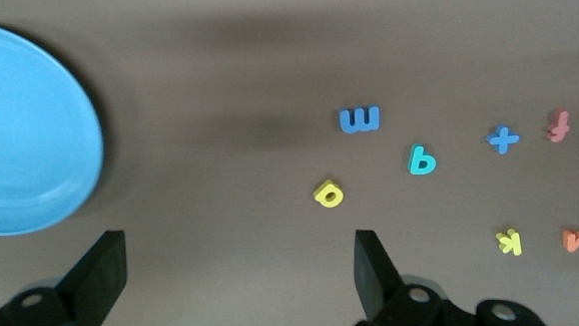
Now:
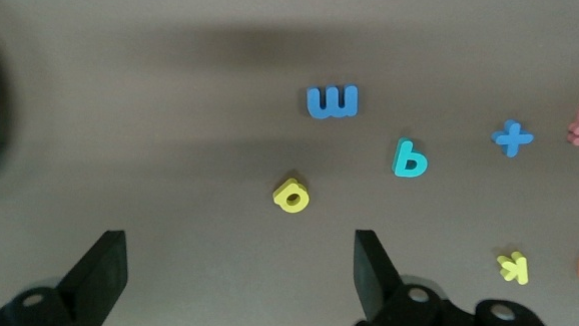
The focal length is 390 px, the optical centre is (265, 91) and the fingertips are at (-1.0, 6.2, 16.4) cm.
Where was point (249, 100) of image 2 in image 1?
[295, 122]
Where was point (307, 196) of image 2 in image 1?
[341, 193]
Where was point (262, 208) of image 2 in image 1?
[306, 204]
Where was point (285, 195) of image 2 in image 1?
[324, 193]
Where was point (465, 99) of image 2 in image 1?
[463, 111]
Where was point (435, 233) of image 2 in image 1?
[444, 218]
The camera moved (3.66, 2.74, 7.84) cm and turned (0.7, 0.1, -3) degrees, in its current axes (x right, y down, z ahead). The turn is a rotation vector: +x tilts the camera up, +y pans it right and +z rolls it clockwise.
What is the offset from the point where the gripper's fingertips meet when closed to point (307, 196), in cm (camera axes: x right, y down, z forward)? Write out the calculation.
Match in image 1: (341, 193)
Lens distortion: small
Corrected for the turn = (341, 193) rotated by (-0.7, -0.1, 3) degrees = (335, 202)
Parallax in x = 335 - 307 = 28 px
Pixels from centre = 335 - 265 = 70 px
Depth = (focal length * move right - pixels from centre * move ahead) / parallax = (390 * 3.66 - 70 * 7.84) / 28 = (1427.4 - 548.8) / 28 = 878.6 / 28 = 31.4 cm
Right of the camera = (x - centre x) * depth / focal length = (307 - 265) * 31.4 / 390 = 3.4 cm
Down from the camera = (y - centre y) * depth / focal length = (196 - 91) * 31.4 / 390 = 8.5 cm
From the fingertips = (right, down, depth) - fingertips = (3.4, 8.5, 31.4) - (-1.0, 6.2, 16.4) = (4.4, 2.3, 15.0) cm
Is that point where the fingertips would close? no
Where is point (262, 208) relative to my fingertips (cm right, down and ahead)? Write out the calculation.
Match in image 1: (306, 204)
Lens distortion: small
Corrected for the turn = (306, 204) rotated by (-0.7, -0.1, 3) degrees = (299, 211)
Parallax in x = 299 - 262 = 37 px
Pixels from centre = 299 - 265 = 34 px
Depth = (focal length * move right - pixels from centre * move ahead) / parallax = (390 * 3.66 - 34 * 7.84) / 37 = (1427.4 - 266.56) / 37 = 1160.84 / 37 = 31.4 cm
Right of the camera = (x - centre x) * depth / focal length = (262 - 265) * 31.4 / 390 = -0.2 cm
Down from the camera = (y - centre y) * depth / focal length = (208 - 91) * 31.4 / 390 = 9.4 cm
From the fingertips = (right, down, depth) - fingertips = (-0.2, 9.4, 31.4) - (-1.0, 6.2, 16.4) = (0.8, 3.2, 15.0) cm
Is that point where the fingertips would close? no
